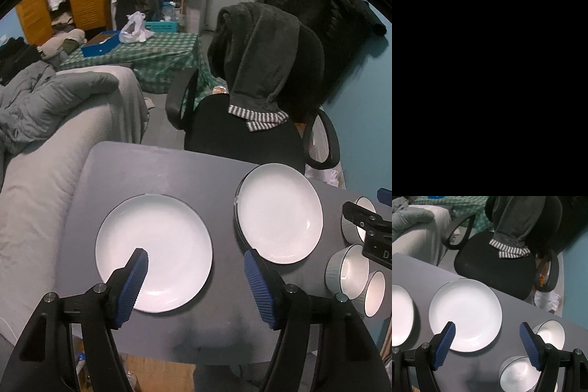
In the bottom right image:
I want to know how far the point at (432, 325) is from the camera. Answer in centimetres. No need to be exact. Approx. 22cm
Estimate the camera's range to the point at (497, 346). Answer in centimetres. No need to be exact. Approx. 27cm
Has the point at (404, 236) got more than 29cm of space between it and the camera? Yes
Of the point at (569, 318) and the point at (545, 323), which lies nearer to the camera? The point at (545, 323)
